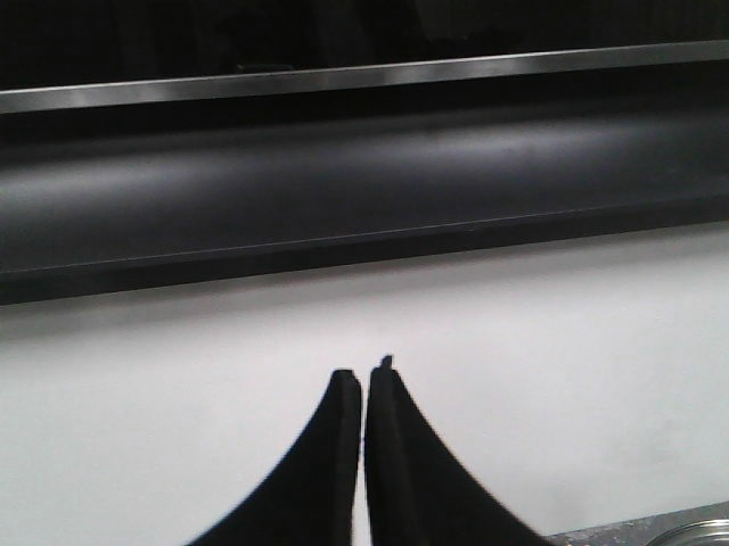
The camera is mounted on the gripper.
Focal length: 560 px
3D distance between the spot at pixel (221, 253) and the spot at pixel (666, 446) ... 46 centimeters
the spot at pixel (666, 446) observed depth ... 54 centimeters
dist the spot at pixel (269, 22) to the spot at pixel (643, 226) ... 30 centimeters
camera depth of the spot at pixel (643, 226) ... 42 centimeters
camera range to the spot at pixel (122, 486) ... 46 centimeters
